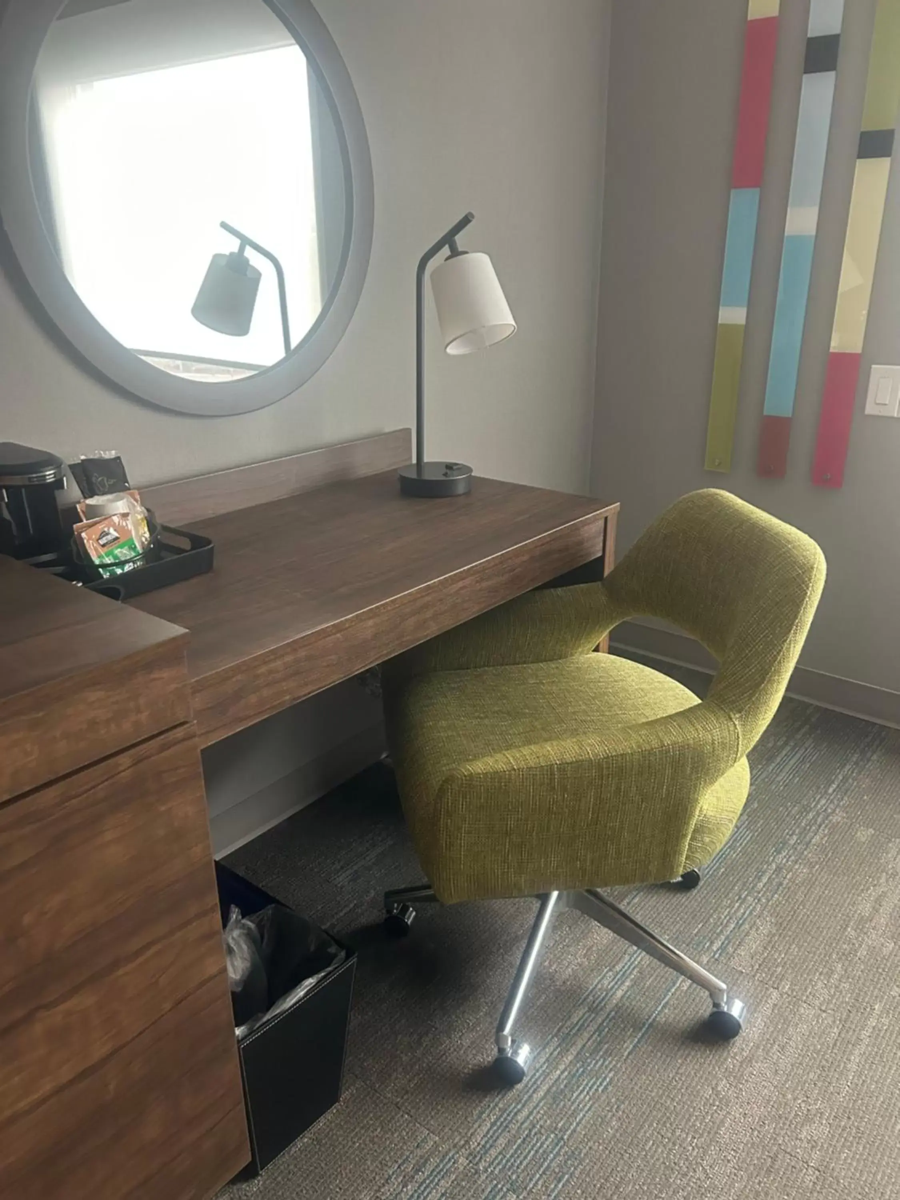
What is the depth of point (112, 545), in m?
1.18
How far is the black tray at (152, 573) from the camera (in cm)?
124.2
